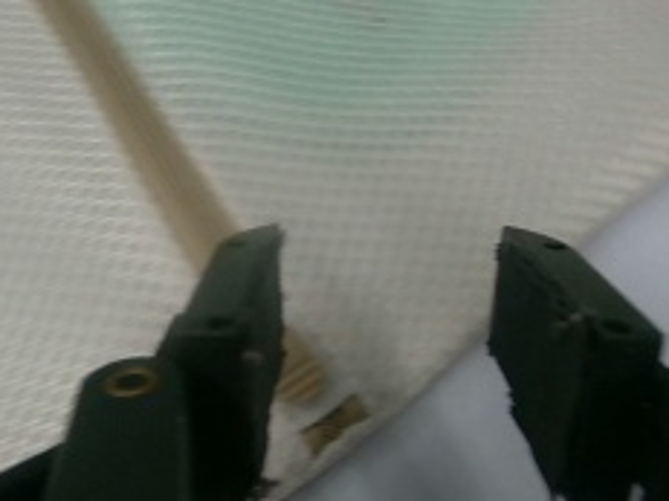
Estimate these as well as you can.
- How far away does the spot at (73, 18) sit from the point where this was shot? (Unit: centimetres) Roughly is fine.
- roughly 19 centimetres
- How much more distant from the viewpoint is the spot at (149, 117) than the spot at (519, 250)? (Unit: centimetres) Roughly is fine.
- roughly 8 centimetres
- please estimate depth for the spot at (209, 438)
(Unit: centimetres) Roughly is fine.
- roughly 8 centimetres
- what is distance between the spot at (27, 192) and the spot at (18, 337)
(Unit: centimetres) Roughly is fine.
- roughly 4 centimetres
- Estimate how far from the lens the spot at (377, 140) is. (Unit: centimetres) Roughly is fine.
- roughly 17 centimetres
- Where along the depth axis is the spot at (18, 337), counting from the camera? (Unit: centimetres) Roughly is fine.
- roughly 15 centimetres
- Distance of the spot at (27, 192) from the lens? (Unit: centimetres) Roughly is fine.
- roughly 17 centimetres
